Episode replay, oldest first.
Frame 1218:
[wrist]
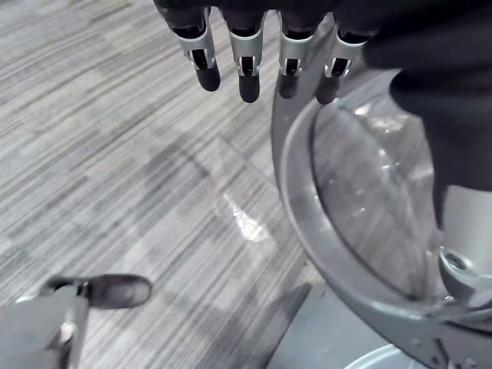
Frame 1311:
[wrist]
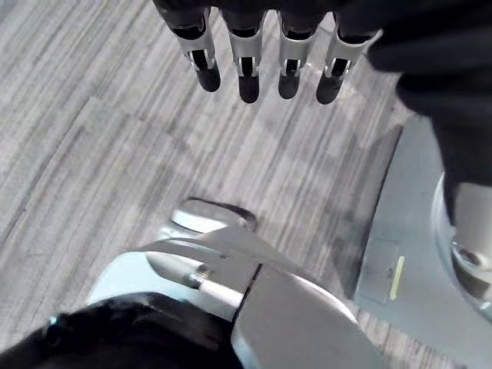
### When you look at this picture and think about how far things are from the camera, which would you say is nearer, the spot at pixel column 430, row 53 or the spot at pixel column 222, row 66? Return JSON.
{"answer": "spot at pixel column 430, row 53"}

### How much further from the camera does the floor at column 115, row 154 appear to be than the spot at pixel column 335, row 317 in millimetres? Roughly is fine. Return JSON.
{"answer_mm": 418}

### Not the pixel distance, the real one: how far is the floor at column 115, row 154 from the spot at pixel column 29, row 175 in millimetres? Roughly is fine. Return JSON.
{"answer_mm": 179}

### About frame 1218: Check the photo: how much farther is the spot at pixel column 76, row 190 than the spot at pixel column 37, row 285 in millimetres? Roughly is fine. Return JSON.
{"answer_mm": 67}

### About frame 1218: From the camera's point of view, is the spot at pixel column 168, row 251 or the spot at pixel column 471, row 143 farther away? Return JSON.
{"answer": "spot at pixel column 168, row 251"}

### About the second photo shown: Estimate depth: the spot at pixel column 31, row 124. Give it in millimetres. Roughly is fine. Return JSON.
{"answer_mm": 524}

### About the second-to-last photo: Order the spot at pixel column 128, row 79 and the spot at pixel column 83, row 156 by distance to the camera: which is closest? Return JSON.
{"answer": "spot at pixel column 83, row 156"}

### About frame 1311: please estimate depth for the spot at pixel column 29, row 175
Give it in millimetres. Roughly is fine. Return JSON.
{"answer_mm": 506}

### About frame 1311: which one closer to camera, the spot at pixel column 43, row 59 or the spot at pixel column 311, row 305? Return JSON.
{"answer": "spot at pixel column 311, row 305"}

